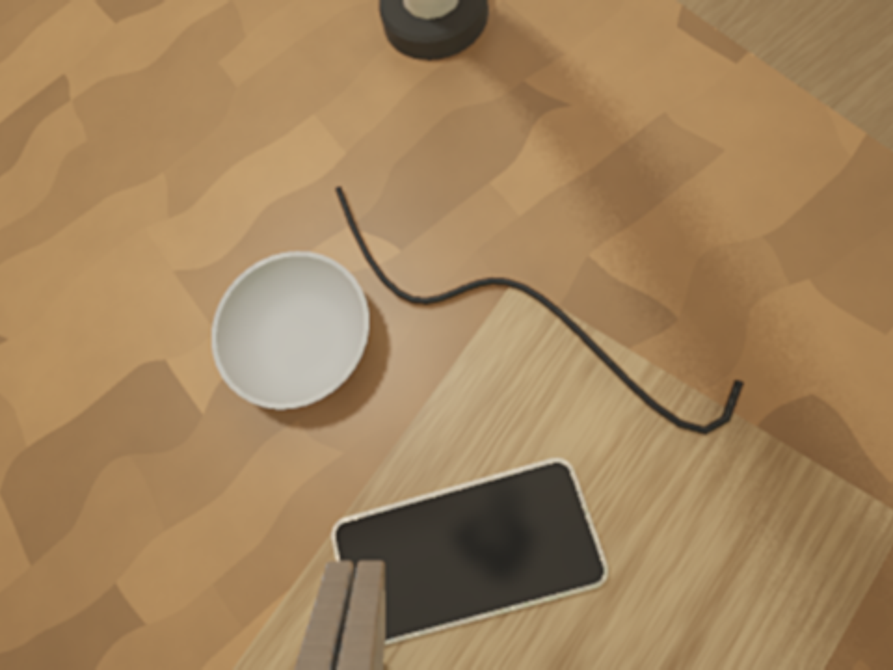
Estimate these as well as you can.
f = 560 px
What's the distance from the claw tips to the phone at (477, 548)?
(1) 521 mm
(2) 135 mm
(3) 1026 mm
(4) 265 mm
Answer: 4
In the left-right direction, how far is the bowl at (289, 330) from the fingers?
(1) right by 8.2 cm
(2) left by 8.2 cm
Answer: 2
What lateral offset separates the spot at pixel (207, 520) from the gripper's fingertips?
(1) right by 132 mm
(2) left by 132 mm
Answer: 2
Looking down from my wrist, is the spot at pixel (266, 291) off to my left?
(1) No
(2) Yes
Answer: 2
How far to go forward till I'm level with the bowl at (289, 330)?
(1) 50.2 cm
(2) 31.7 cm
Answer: 2
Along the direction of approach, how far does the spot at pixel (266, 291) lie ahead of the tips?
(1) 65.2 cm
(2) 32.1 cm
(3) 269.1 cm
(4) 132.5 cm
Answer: 2
